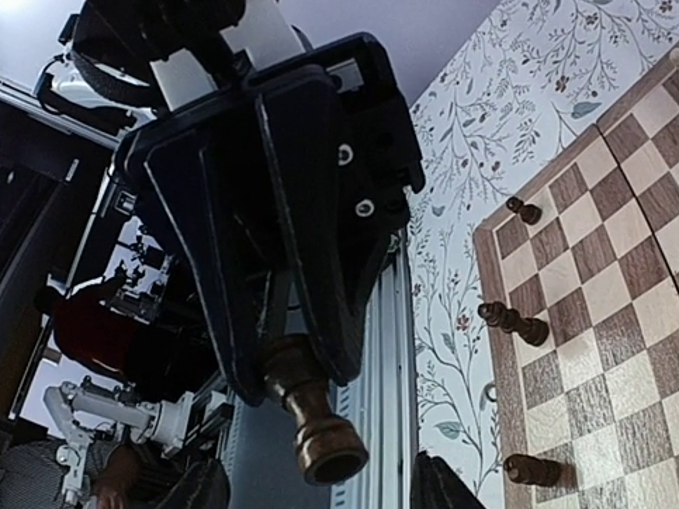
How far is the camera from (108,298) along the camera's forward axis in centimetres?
334.2

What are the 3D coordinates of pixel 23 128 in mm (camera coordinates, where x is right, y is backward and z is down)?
(-664, -831, -261)

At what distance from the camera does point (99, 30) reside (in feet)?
0.578

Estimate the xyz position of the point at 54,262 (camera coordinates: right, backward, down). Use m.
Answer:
(-2.658, -3.932, 0.093)

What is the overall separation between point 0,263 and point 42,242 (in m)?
0.508

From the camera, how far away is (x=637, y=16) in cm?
32.2

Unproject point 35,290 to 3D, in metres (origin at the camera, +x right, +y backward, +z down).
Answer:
(-2.690, -3.666, 0.344)

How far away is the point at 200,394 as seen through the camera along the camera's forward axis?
1.036m

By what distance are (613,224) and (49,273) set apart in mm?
4564

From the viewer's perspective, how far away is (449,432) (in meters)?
0.366

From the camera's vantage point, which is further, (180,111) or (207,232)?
(180,111)

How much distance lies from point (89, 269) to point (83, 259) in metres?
0.036

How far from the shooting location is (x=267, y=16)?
13.9 centimetres

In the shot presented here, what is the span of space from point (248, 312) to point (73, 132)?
3.019ft

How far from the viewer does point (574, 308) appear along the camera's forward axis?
277mm

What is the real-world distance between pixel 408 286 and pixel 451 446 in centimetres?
19.7

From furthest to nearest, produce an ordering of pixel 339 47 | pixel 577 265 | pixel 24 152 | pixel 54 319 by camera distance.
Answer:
pixel 54 319
pixel 24 152
pixel 577 265
pixel 339 47

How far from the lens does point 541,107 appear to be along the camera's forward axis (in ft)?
1.348

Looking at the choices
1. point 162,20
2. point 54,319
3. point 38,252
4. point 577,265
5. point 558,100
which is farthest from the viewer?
point 38,252

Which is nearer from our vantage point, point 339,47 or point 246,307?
point 246,307

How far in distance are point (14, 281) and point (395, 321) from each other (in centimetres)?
425.0

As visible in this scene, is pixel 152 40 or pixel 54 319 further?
pixel 54 319

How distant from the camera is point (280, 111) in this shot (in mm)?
125
